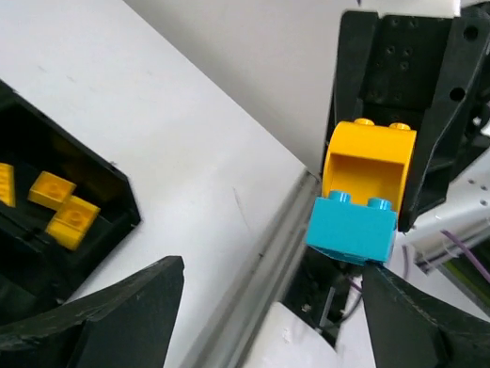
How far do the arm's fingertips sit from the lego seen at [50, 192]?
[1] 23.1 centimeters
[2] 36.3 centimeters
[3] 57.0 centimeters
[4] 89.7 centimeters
2
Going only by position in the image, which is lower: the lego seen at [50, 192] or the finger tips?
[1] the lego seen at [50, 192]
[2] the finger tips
2
